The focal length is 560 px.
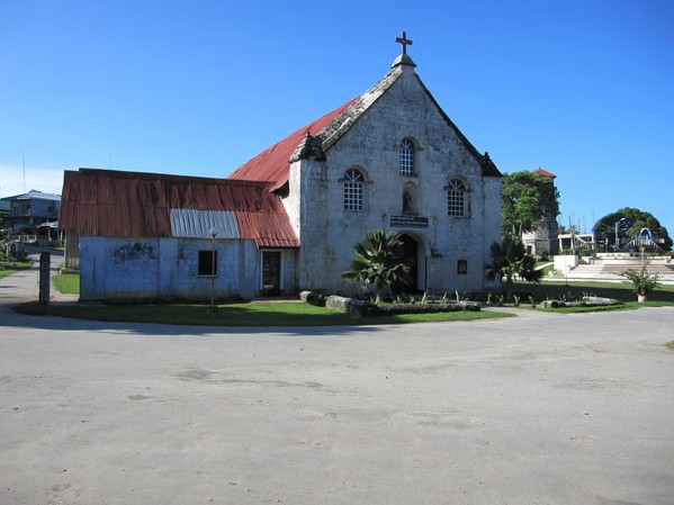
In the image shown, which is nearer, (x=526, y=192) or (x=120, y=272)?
(x=120, y=272)

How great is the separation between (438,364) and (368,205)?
17633 millimetres

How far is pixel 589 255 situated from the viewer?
67593 millimetres

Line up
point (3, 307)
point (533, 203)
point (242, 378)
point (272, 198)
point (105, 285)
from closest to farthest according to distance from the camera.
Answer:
1. point (242, 378)
2. point (3, 307)
3. point (105, 285)
4. point (272, 198)
5. point (533, 203)

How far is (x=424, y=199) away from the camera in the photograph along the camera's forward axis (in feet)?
95.1

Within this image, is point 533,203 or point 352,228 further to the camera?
point 533,203

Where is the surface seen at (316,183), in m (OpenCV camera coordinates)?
(-0.97, -3.27, 26.62)

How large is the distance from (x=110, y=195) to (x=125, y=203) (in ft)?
2.52

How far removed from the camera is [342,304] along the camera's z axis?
20.8 meters

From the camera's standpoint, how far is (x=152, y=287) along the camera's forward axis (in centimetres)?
2443

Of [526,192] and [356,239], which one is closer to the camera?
[356,239]

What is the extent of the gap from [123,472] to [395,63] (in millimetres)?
27141

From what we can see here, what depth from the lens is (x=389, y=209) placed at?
28.2 metres

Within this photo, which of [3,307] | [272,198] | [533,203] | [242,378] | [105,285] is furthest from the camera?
[533,203]

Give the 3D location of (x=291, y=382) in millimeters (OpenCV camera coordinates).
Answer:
(-699, 2028, 8679)

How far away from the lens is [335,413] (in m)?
6.97

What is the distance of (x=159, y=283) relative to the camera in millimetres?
24523

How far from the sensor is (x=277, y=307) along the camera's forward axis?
21966 mm

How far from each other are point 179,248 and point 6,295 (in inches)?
334

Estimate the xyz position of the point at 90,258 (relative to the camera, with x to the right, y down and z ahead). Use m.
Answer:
(-10.31, 0.24, 23.36)

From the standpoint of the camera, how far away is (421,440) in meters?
5.98

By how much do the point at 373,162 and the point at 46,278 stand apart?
50.9 ft

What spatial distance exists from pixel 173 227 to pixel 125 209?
225cm
